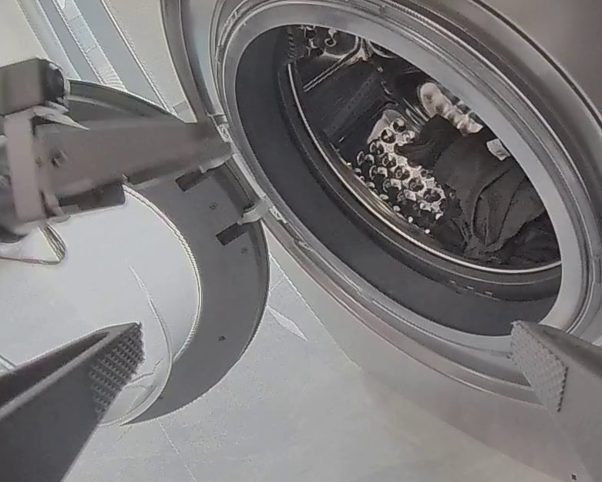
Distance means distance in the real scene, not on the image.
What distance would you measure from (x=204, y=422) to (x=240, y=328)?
1.461 feet

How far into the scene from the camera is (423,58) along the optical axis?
0.149m

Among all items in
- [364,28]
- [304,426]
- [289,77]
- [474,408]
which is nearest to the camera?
[364,28]

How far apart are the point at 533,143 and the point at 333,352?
72.3 cm

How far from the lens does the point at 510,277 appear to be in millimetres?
336

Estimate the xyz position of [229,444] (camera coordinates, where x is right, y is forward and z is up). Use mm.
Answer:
(-137, 762, -395)

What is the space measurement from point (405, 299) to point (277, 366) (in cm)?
52.6

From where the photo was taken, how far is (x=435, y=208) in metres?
0.506

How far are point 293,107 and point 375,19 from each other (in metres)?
0.244

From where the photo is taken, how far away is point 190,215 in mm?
421

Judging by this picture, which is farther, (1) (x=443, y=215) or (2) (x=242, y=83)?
(1) (x=443, y=215)

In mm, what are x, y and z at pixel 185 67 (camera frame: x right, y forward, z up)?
(-114, 351, 161)

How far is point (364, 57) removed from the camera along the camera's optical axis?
0.543 m

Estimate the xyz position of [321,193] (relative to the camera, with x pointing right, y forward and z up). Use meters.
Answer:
(0.022, 0.433, 0.051)

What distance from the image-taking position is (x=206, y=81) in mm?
346

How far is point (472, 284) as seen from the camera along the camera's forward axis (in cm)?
36.7

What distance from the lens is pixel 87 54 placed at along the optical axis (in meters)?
3.051

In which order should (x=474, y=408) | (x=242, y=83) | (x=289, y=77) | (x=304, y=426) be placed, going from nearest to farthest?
(x=242, y=83), (x=289, y=77), (x=474, y=408), (x=304, y=426)

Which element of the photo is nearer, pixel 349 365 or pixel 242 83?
pixel 242 83

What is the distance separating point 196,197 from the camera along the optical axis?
41.3 centimetres

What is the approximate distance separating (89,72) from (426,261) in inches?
147.22

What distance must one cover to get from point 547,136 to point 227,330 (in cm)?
43.1
